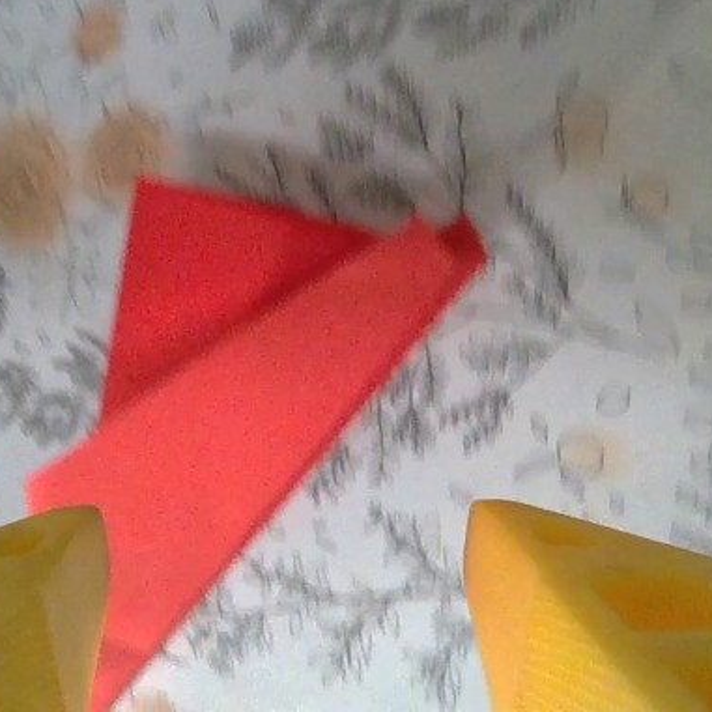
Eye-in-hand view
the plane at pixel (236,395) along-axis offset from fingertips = 6.7 cm.
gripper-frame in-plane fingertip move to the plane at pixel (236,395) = 1.0 cm left, 2.4 cm down.
